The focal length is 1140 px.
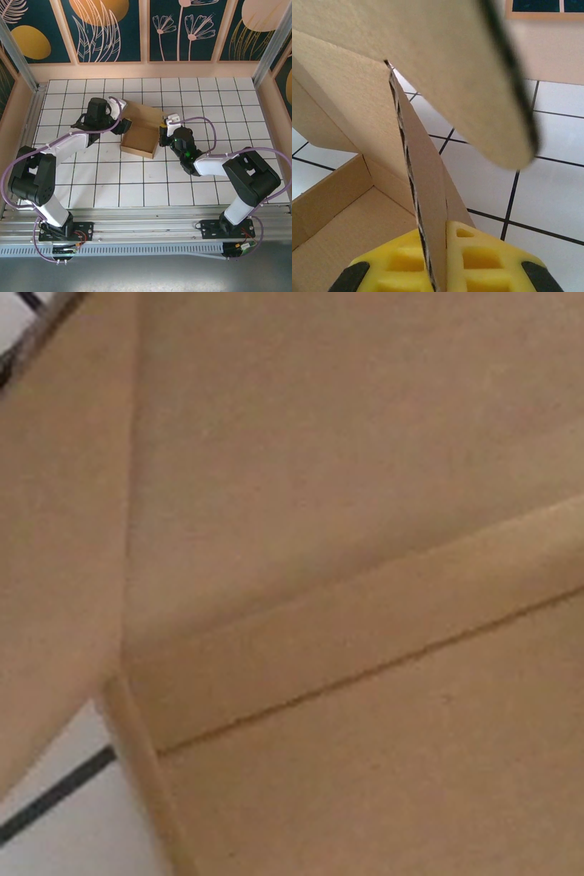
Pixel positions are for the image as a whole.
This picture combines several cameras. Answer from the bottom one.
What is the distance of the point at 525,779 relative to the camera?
0.243 m

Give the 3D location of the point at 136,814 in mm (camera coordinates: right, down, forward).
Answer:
(-33, 48, 235)

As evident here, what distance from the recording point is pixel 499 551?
0.221 m

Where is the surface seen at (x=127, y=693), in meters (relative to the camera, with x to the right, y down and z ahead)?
(-0.030, 0.020, 0.203)

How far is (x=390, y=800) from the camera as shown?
241 mm

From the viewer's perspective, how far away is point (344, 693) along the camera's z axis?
0.249m

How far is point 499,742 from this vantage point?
24.6 cm

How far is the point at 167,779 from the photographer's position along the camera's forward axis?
9.37 inches

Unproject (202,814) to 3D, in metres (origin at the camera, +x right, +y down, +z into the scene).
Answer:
(-0.019, 0.047, 0.235)

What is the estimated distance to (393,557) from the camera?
7.78 inches

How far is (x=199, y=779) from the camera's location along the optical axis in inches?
9.39

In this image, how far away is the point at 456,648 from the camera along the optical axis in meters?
0.254
